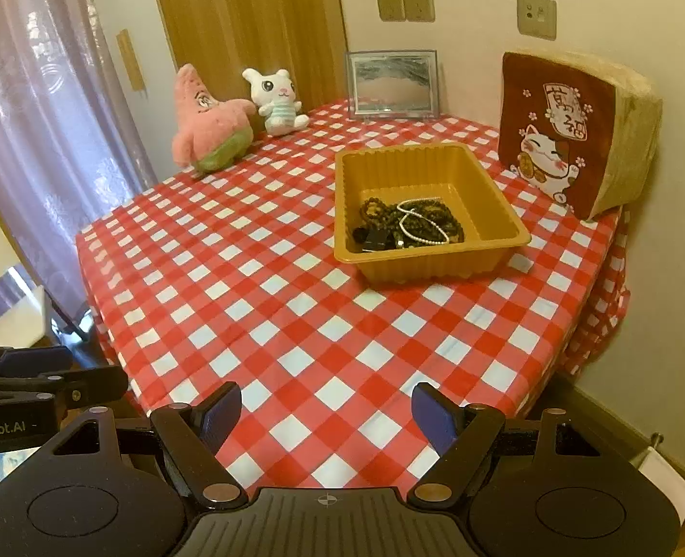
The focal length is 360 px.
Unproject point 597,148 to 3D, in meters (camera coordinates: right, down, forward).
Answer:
(0.355, -0.186, 0.387)

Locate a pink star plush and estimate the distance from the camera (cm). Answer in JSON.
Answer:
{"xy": [207, 123], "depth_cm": 65.0}

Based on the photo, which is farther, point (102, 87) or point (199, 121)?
point (102, 87)

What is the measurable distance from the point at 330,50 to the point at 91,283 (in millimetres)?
854

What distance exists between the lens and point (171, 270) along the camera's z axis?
0.49 meters

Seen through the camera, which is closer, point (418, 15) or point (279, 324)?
point (279, 324)

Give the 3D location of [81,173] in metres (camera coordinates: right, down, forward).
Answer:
(-1.123, -0.479, 1.220)

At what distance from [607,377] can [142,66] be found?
1604mm

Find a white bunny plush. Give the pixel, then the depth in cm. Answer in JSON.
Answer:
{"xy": [277, 101], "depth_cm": 75.9}

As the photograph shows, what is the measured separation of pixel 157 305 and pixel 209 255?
0.11m

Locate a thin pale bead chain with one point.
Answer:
[433, 243]

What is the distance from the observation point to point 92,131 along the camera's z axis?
1163 millimetres

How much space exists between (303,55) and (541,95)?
64.3 cm

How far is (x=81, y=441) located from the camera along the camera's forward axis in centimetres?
6.4

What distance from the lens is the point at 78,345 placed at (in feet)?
4.79

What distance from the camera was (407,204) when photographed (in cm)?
50.8

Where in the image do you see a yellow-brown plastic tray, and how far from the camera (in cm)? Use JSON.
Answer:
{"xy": [424, 161], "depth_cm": 54.9}

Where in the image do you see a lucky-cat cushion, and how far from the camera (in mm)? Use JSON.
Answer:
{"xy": [574, 132], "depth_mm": 421}

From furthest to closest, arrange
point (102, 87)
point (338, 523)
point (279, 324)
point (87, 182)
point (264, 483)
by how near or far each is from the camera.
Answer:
1. point (87, 182)
2. point (102, 87)
3. point (279, 324)
4. point (264, 483)
5. point (338, 523)

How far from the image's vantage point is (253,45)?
729mm

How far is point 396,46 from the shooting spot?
80.3cm

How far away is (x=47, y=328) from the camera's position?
1.00 meters
